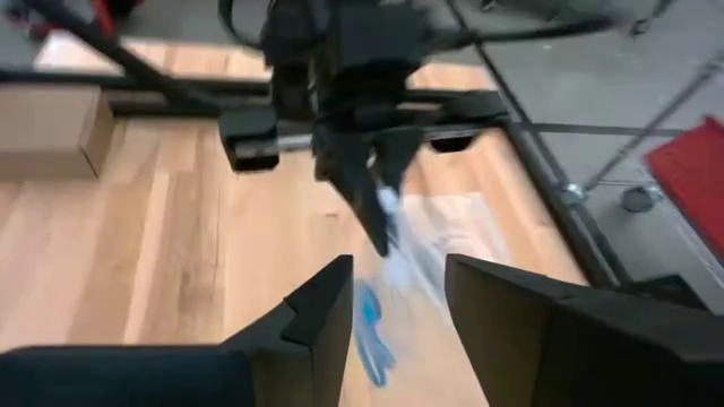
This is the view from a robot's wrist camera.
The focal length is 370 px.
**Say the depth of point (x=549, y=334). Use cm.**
6.3 centimetres

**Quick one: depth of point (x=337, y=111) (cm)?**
23.5 centimetres

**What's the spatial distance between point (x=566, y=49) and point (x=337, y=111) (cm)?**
299.6 centimetres

